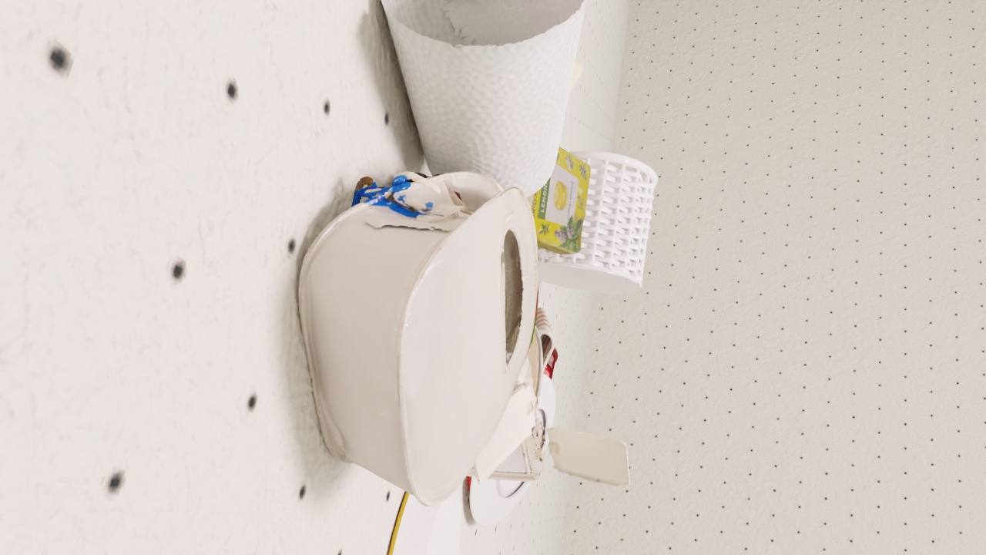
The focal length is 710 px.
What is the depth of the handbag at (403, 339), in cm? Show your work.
Endpoints: (428, 179), (428, 506)
Physical size ≈ 21.7 cm
Size in pixels = 506 − 179 = 327 px
Depth = focal length × physical size ÷ size in pixels = 710 × 21.7 ÷ 327 = 47.1 cm
